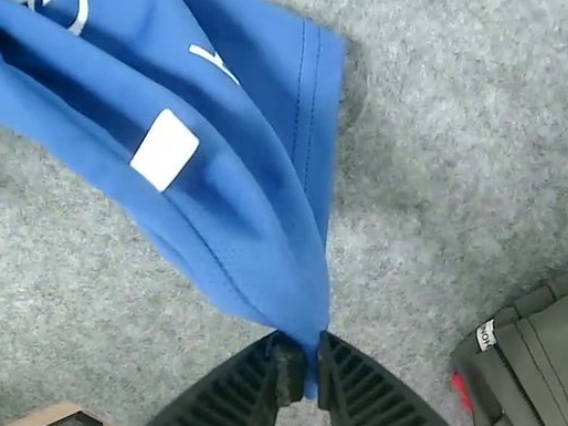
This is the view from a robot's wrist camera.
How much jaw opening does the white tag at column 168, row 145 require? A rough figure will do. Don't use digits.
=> two centimetres
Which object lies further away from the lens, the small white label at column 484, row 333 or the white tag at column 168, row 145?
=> the small white label
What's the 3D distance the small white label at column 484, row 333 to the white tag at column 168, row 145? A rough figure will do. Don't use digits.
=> seventeen centimetres
